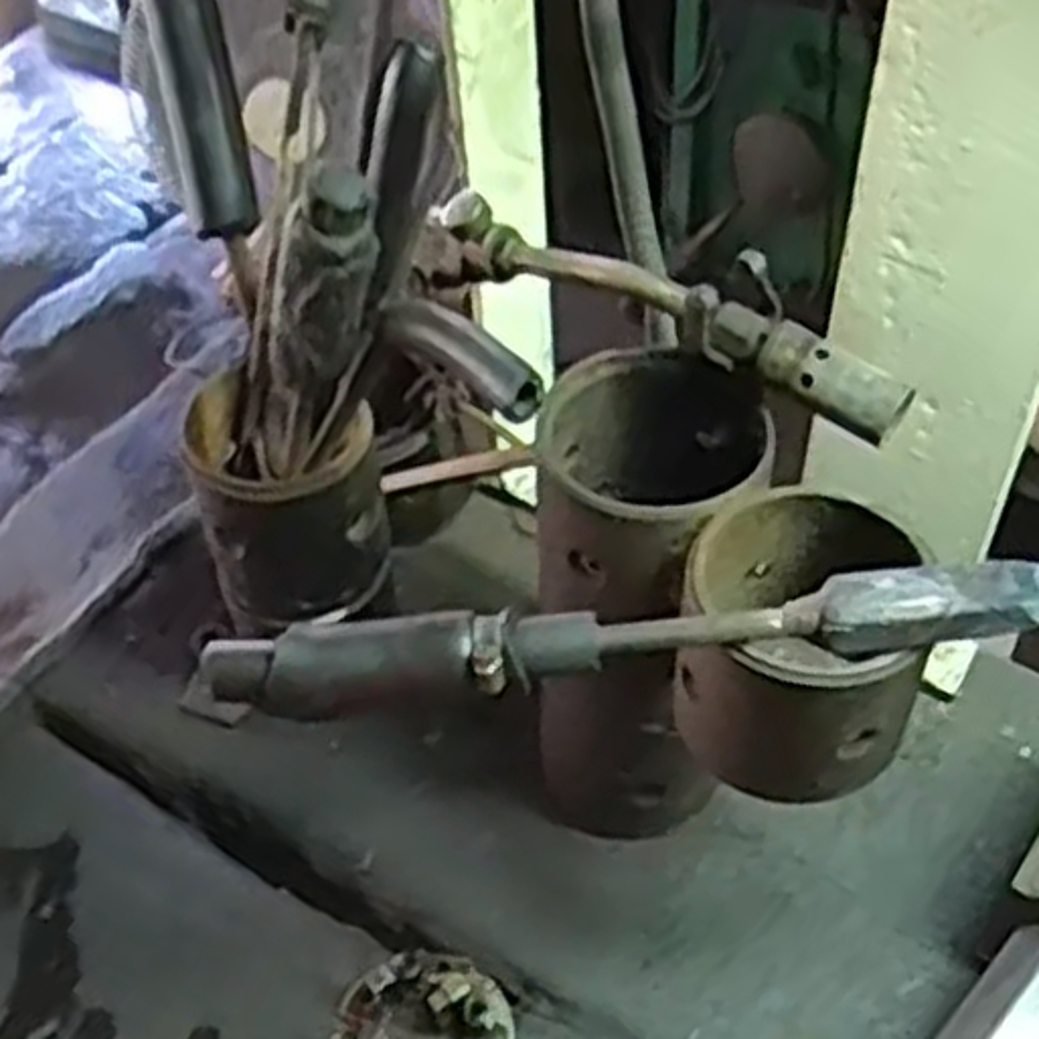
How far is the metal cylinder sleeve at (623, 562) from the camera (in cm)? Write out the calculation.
Edges: (654, 349), (654, 838)
Physical size ≈ 20.9 cm
Size in pixels = 838 − 349 = 489 px
Focal length ≈ 1400 px
Depth = focal length × physical size ÷ size in pixels = 1400 × 20.9 ÷ 489 = 59.8 cm
